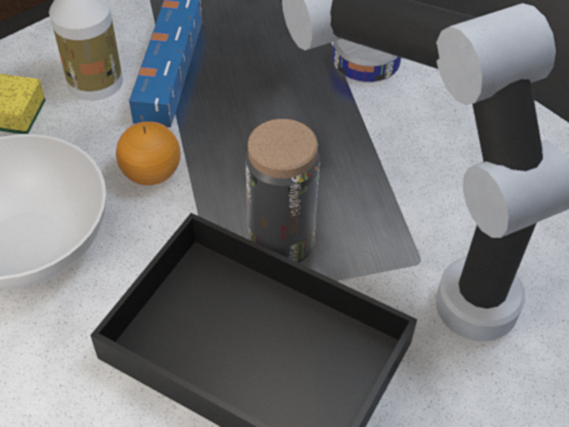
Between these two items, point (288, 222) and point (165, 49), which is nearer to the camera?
point (288, 222)

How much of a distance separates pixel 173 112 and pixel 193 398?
0.375 m

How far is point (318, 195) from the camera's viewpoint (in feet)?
2.991

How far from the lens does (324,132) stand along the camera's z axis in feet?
3.183

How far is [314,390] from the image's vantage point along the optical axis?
0.765m

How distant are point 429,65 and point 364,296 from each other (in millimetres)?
224

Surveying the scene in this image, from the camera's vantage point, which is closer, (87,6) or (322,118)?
(87,6)

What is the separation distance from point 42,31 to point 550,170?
693 mm

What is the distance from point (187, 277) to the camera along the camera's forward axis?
33.03 inches

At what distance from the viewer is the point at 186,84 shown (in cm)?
101.7

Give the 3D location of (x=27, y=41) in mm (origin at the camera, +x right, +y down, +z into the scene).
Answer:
(-325, -217, 1063)

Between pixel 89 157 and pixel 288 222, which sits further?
pixel 89 157

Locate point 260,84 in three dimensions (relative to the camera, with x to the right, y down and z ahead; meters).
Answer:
(-0.030, -0.156, 1.019)

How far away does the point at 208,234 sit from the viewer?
2.762 feet

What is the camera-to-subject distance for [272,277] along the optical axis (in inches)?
32.92

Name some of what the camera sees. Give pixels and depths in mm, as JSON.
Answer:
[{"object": "tray", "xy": [252, 334], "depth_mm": 800}, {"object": "box", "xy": [166, 62], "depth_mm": 984}]

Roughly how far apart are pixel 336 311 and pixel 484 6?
69.7cm

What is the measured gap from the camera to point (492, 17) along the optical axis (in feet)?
2.088
